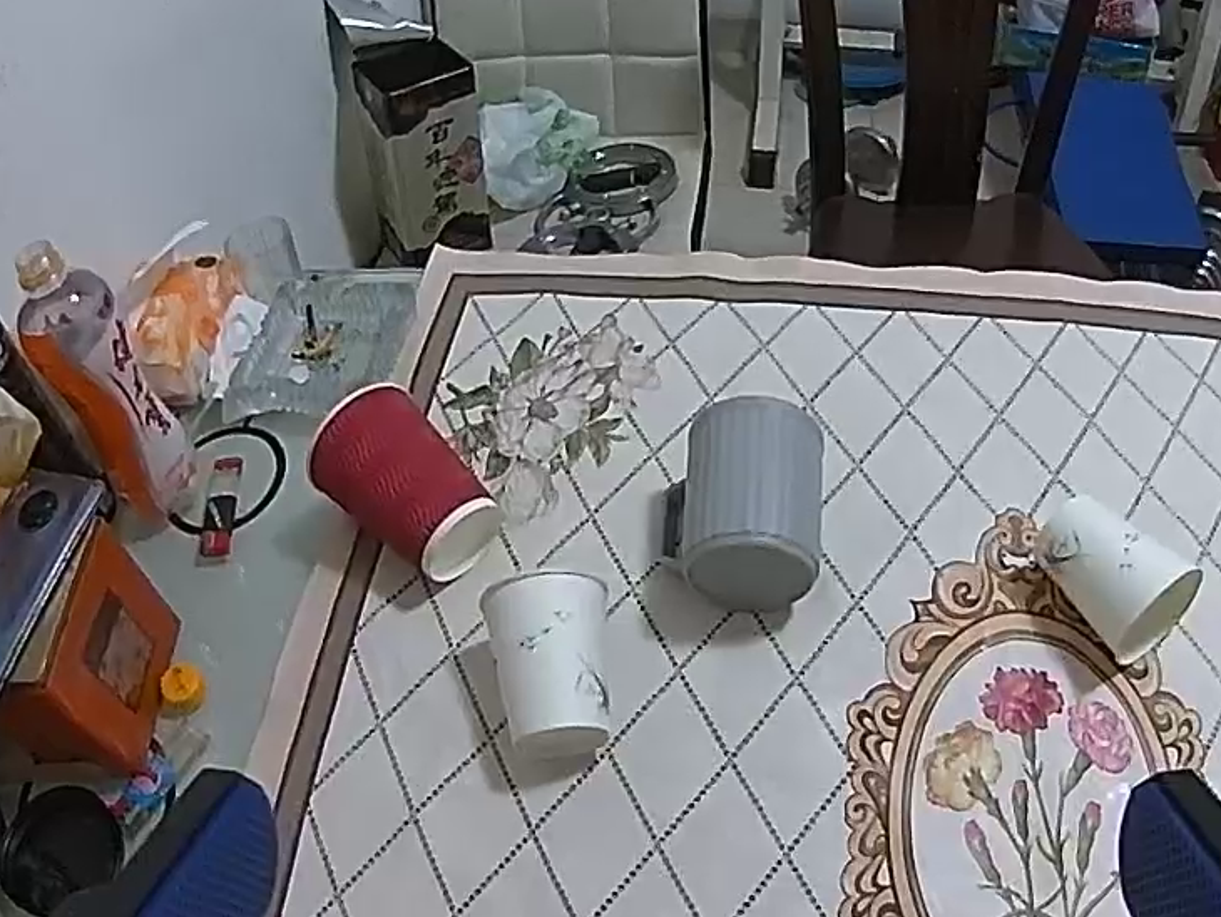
[INFO] width of the grey cup located at [745, 514] in scene: 8.9 centimetres
[INFO] the grey cup located at [745, 514] depth: 57.1 centimetres
[INFO] max dimension of the grey cup located at [745, 514]: 12.6 centimetres
[INFO] the red ribbed paper cup located at [382, 462] width (real): 7.5 centimetres
[INFO] longest side of the red ribbed paper cup located at [382, 462]: 13.0 centimetres
[INFO] distance camera to the small bottle located at [76, 342]: 54.9 centimetres
